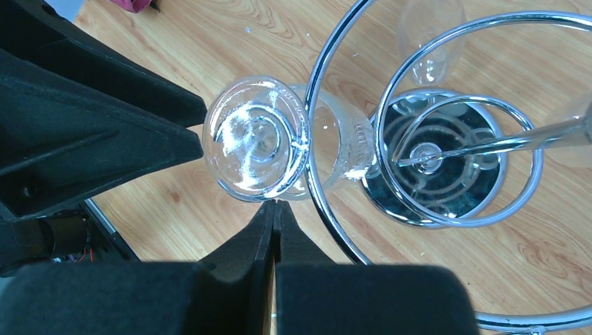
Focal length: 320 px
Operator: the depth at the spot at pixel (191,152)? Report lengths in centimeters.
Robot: 14.7 cm
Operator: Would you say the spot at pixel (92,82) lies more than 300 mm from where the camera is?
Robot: no
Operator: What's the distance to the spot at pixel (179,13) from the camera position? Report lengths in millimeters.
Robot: 445 mm
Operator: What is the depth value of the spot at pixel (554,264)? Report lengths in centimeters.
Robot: 30.5 cm
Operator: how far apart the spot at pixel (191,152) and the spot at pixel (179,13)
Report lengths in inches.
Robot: 15.1 in
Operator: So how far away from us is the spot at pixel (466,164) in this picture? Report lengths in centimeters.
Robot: 31.0 cm
